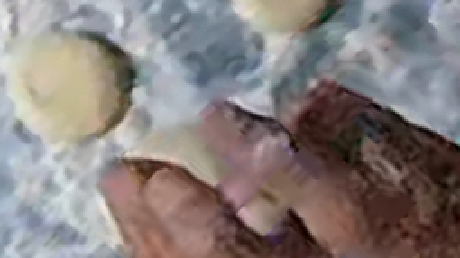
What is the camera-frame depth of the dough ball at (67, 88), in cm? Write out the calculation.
Edge pixels: (5, 84), (133, 84)
True size across the view ≈ 6.2 cm
Size in pixels = 133 - 5 = 128 px
Focal length ≈ 1320 px
Depth = focal length × true size / size in pixels = 1320 × 6.2 / 128 = 63.9 cm
